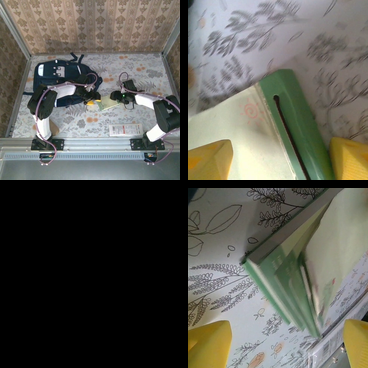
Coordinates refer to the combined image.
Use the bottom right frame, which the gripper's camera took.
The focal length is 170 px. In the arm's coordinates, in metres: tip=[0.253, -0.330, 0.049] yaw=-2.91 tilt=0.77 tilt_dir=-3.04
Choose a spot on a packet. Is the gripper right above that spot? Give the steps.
Packet: pixel (340, 247)
Where the gripper would land: (252, 298)
Error right in the picture ≈ 0.073 m
Error up in the picture ≈ 0.019 m
Picture right, in the arm's axes = (cos(yaw), sin(yaw)) = (cos(-2.91), sin(-2.91)) = (-0.973, -0.230)
Picture up, in the arm's axes = (-sin(yaw), cos(yaw)) = (0.230, -0.973)
Move = error right × picture right + error up × picture up = 0.073 × (-0.973, -0.230) + 0.019 × (0.230, -0.973) = (-0.067, -0.035) m
Target = tip + move = (0.253, -0.330) + (-0.067, -0.035) = (0.186, -0.365) m
Distance to move = √((-0.067)² + (-0.035)²) = 0.076 m
Lined up (within 0.02 m)? 0.076 ≥ 0.02, so no
